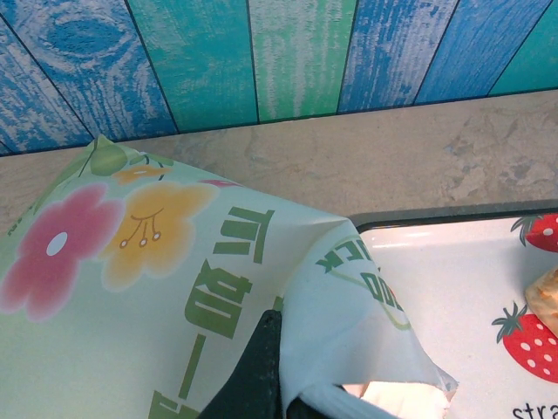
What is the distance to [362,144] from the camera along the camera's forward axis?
369 millimetres

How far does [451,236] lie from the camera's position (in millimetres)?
316

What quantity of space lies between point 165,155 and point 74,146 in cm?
12.0

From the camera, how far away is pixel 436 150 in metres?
0.365

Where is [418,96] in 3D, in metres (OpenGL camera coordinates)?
(0.163, 0.135, -0.402)

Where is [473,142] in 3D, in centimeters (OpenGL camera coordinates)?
(21.1, 7.3, -36.9)

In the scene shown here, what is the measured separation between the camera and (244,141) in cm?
37.1

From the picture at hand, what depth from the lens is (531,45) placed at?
35.9 cm

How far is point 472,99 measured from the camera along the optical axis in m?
0.418

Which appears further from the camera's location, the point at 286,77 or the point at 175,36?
the point at 286,77

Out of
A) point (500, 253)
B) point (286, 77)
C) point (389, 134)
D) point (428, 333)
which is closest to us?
point (428, 333)

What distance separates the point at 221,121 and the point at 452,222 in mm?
266

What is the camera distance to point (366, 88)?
381 mm

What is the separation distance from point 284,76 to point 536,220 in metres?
0.282

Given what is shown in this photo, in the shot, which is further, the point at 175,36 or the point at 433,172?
the point at 433,172

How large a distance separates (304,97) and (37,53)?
0.828 feet

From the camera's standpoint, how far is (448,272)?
305 millimetres

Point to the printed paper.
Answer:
[158, 263]
